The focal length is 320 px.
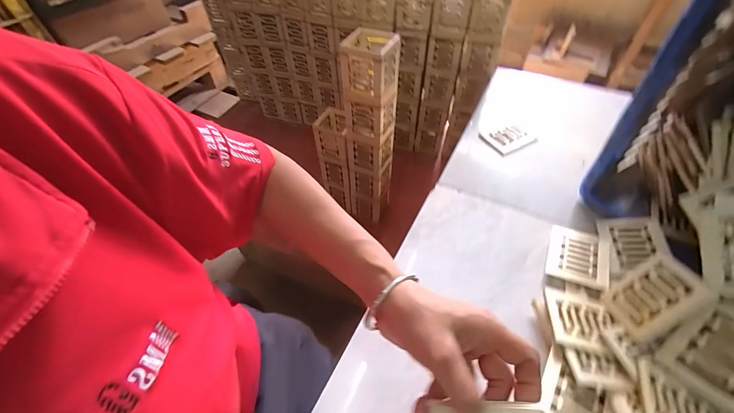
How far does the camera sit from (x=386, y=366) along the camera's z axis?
34.4cm

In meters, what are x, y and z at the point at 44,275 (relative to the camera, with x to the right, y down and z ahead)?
(-0.144, 0.031, 0.143)

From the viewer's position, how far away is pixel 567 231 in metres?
0.440

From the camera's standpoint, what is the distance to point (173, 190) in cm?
21.8

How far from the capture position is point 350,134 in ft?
1.941

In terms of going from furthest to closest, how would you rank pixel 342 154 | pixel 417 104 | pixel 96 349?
pixel 417 104 → pixel 342 154 → pixel 96 349

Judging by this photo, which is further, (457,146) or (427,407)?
(457,146)

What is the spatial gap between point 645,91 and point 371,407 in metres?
0.451

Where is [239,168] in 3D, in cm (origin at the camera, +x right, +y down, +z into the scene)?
(-11.3, -3.4, 28.4)

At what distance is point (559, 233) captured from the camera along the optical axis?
441 mm

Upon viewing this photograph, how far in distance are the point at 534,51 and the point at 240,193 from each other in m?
1.757

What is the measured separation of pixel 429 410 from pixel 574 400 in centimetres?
16.3

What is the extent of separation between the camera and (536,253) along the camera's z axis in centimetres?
42.8

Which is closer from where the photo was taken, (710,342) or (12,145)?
(12,145)

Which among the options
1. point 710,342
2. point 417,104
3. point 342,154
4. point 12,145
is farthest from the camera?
point 417,104

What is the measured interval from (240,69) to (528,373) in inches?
43.38

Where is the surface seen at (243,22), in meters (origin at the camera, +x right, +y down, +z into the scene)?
(-0.315, -0.472, 0.823)

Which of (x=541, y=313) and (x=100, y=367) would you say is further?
(x=541, y=313)

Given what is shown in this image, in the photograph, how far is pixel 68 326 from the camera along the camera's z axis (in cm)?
16.0

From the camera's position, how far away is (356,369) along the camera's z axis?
0.346 meters

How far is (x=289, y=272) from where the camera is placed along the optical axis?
1.124 metres

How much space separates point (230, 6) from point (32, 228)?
89.1 centimetres

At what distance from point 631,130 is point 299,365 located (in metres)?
0.509
